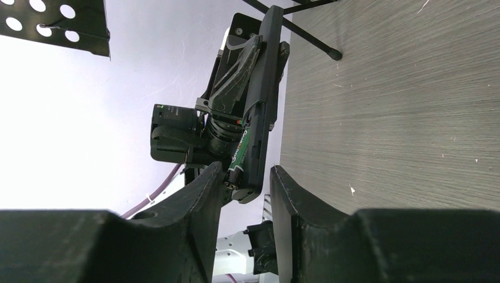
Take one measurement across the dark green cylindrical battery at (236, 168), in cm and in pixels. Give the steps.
True span ~ 3.3 cm
Endpoints: (229, 188), (249, 136)
Apparent span = sqrt((249 - 229)**2 + (188 - 136)**2) = 56 px
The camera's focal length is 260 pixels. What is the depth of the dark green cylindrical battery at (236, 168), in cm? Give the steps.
Depth = focal length * true span / apparent span = 260 * 3.3 / 56 = 15.3 cm
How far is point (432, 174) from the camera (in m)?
0.31
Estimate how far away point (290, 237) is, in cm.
8.3
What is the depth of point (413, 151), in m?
0.34
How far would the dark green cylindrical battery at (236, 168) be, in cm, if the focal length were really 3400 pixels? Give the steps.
Depth = focal length * true span / apparent span = 3400 * 3.3 / 56 = 200.4 cm
